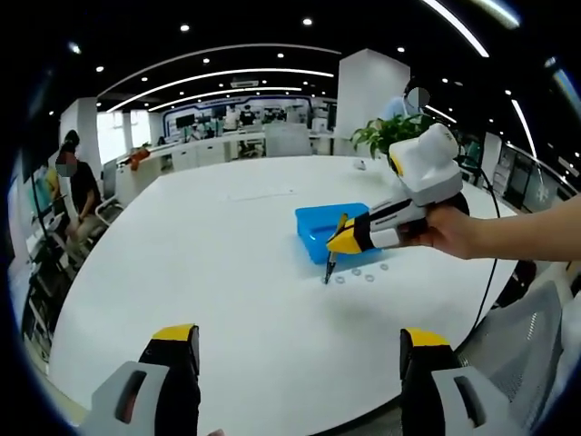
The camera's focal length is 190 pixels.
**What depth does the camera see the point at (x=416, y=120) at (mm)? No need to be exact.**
around 539 mm

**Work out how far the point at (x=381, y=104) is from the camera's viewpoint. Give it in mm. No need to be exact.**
around 2165 mm

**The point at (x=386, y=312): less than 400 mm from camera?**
yep

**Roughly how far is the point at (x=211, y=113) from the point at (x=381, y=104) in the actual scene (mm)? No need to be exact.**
around 4564 mm

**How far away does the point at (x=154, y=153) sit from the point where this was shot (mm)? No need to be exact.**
around 2162 mm

